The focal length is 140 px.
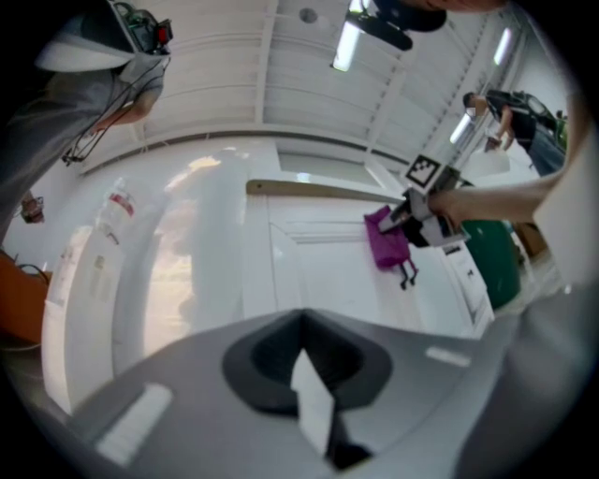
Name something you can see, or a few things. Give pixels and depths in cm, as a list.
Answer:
- cloth (384, 244): 27.8 cm
- door (318, 271): 25.6 cm

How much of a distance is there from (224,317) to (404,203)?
30.40 inches

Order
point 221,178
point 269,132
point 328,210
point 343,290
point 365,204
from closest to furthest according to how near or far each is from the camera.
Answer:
point 343,290
point 328,210
point 365,204
point 221,178
point 269,132

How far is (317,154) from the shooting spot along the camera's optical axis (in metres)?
2.009

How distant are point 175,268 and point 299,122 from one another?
235.7cm

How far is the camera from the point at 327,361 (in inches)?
2.99

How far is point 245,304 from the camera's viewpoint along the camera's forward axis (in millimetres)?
194

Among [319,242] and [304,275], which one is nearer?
[304,275]

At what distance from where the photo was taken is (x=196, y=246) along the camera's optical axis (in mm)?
713

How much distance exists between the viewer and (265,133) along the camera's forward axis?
5.687 feet

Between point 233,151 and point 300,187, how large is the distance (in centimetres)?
158.5

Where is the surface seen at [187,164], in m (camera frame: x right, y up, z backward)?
(-1.189, 0.799, -1.138)

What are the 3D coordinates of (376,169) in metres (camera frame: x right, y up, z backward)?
(1.233, 1.150, -2.002)

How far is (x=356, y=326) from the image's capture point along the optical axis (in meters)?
0.076

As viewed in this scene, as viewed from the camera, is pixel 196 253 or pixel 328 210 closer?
pixel 328 210

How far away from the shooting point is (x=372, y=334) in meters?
0.065

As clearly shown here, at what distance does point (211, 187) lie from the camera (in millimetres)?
995

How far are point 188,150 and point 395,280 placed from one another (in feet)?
7.464
